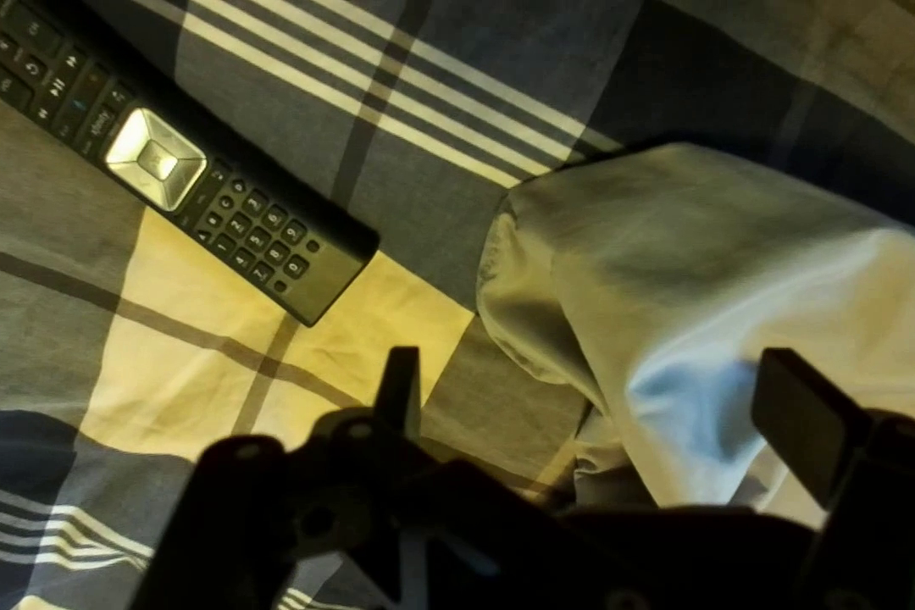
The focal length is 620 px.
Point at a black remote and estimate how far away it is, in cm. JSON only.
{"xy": [38, 49], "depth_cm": 24.9}
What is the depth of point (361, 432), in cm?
11.4
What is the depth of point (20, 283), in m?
0.300
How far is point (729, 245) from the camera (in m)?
0.240
